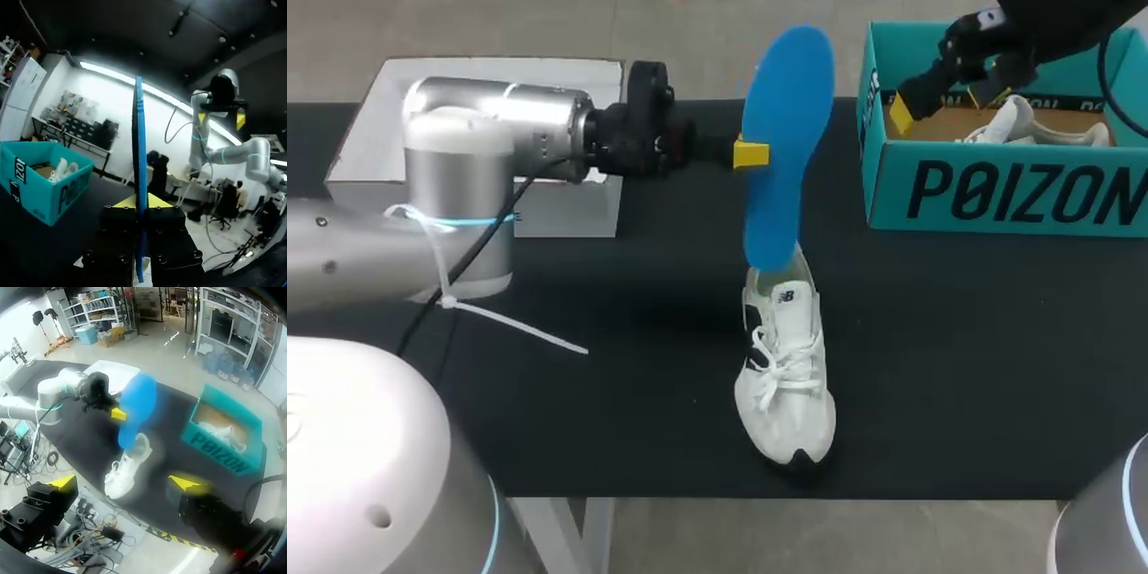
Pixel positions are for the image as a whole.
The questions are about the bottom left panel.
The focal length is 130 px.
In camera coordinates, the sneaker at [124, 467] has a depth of 432 millimetres.
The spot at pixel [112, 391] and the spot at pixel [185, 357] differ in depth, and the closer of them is the spot at pixel [112, 391].
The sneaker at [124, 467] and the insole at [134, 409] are 230 millimetres apart.
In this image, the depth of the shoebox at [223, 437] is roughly 470 millimetres.
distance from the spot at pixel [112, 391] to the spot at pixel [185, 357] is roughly 2405 millimetres
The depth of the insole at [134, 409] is 296 millimetres.
